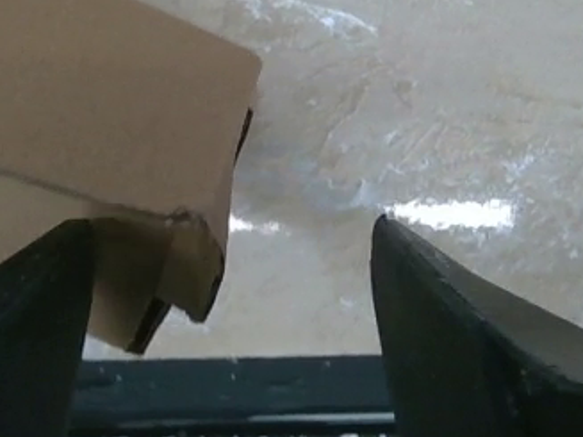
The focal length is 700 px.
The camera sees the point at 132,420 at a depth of 357 mm.
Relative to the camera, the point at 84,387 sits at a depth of 352 mm.
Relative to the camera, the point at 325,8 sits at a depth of 316 mm.
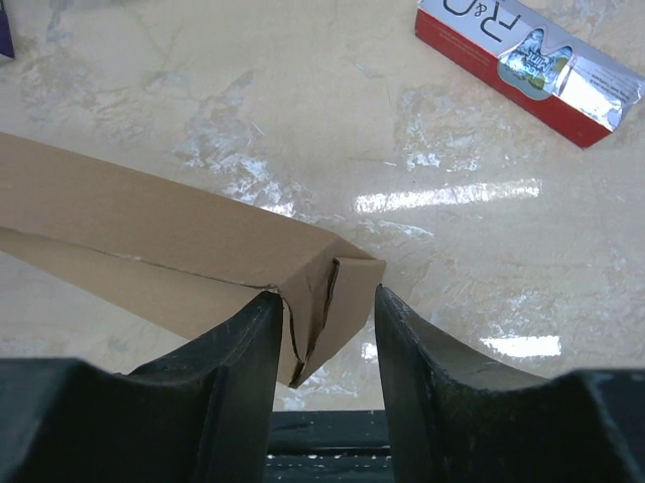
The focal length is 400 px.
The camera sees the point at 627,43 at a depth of 334 mm.
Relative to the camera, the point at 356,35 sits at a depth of 377 mm.
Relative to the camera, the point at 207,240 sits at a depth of 172 mm.
